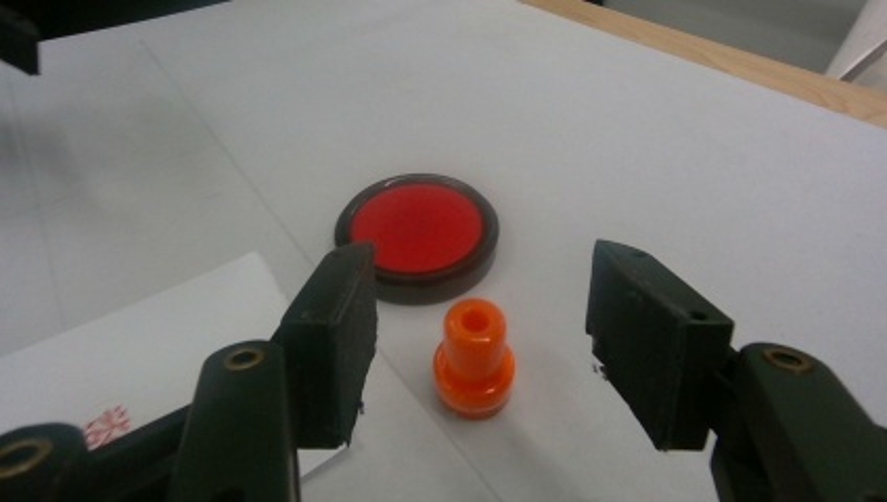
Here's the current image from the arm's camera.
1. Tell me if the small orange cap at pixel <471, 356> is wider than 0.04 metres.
no
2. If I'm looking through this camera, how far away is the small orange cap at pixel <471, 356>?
0.128 metres or so.
